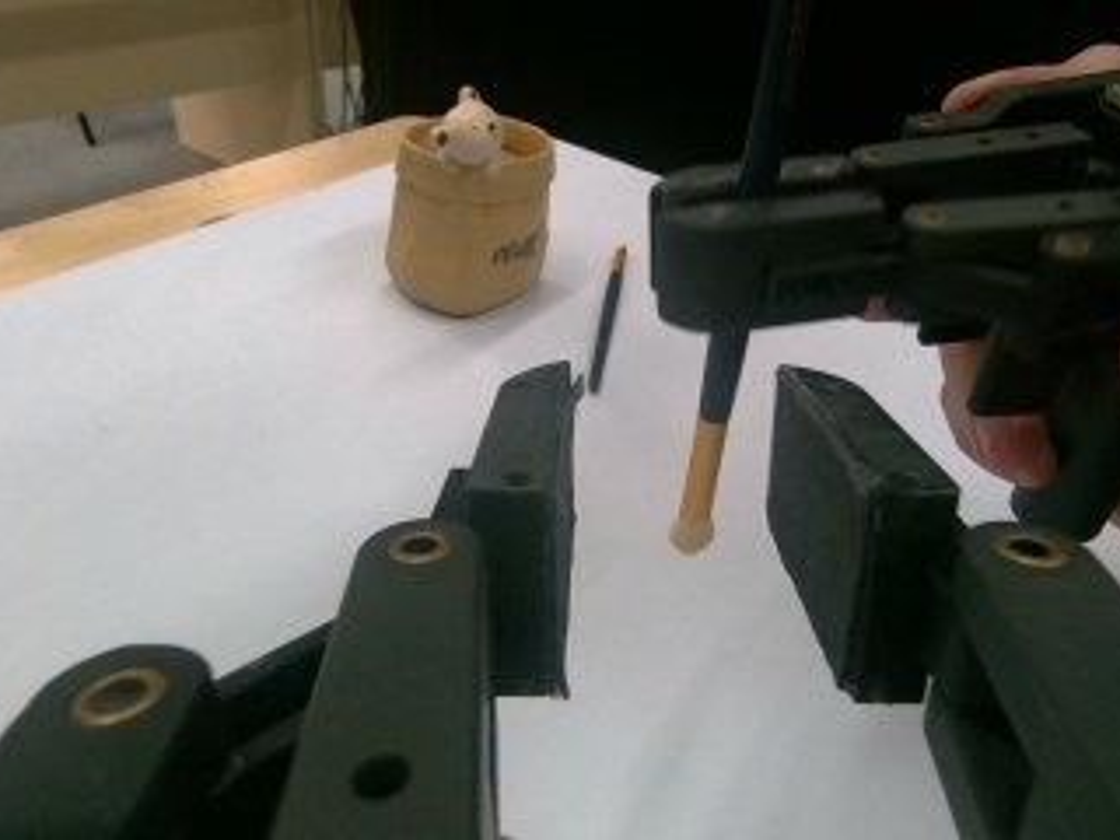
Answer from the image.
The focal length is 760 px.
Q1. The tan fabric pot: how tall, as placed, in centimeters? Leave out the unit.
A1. 7

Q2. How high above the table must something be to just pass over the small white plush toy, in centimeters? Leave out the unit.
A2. 10

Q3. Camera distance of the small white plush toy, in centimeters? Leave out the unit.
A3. 32

